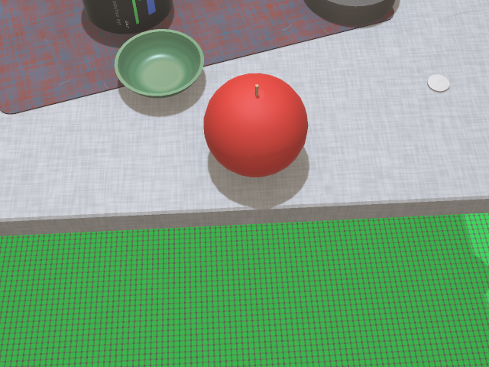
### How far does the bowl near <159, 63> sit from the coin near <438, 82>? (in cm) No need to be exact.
26

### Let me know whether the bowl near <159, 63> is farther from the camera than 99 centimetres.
No

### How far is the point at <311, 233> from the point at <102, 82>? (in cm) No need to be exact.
83

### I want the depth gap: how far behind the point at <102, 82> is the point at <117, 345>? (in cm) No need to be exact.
63

